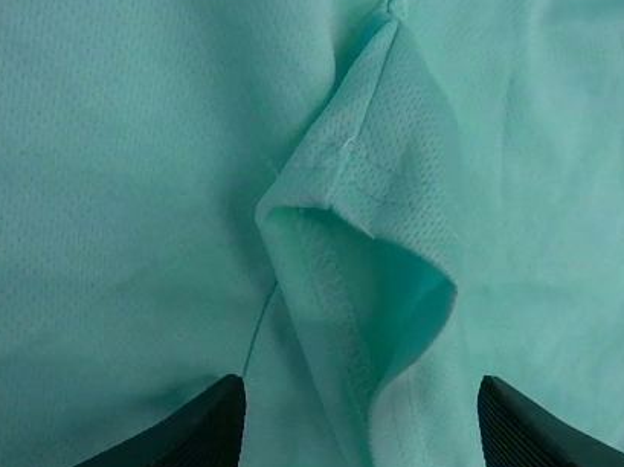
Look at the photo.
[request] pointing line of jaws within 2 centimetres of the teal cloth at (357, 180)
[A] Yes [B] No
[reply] [B]
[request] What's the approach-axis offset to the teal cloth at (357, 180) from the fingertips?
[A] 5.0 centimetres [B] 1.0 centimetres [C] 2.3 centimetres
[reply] [C]
